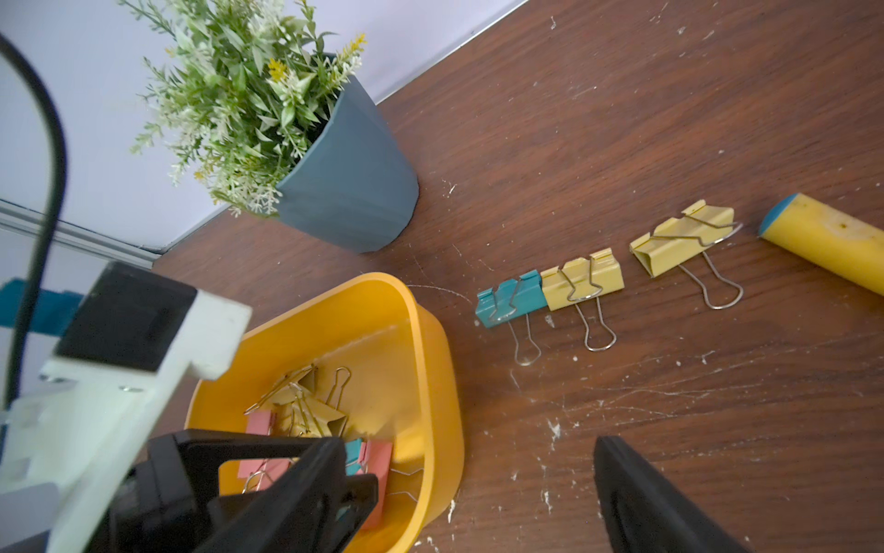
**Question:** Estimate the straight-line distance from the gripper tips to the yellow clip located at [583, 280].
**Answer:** 149 mm.

